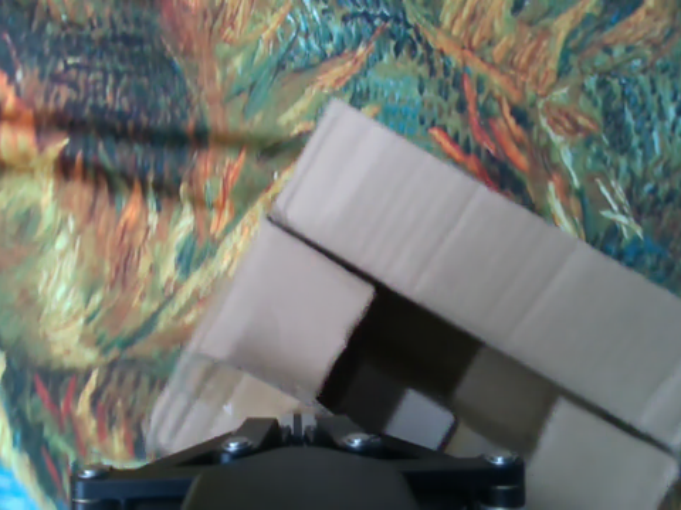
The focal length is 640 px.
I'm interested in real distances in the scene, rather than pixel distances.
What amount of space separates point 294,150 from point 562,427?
0.223 metres

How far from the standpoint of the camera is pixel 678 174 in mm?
418

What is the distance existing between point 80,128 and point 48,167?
3.2 cm

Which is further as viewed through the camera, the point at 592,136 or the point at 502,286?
the point at 592,136

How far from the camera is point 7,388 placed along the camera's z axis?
40.8cm

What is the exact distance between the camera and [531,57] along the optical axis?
411 mm

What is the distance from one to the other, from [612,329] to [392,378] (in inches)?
4.94

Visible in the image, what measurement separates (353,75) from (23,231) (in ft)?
0.767

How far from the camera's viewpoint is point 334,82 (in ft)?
1.333

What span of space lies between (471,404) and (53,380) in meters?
0.267

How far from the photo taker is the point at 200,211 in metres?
0.407

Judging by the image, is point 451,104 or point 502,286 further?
point 451,104

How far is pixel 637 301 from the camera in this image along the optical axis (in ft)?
0.863

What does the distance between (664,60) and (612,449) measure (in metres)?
0.260

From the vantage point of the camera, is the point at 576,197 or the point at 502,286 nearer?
the point at 502,286

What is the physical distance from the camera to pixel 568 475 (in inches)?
11.12

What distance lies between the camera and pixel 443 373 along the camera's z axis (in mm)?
410

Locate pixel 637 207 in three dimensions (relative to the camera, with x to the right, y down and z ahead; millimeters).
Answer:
(189, -30, 419)

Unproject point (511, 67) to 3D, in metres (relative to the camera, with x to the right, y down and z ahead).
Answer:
(0.108, -0.119, 0.411)

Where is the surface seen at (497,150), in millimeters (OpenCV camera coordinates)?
(99, -66, 412)

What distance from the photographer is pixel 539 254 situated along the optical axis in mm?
263
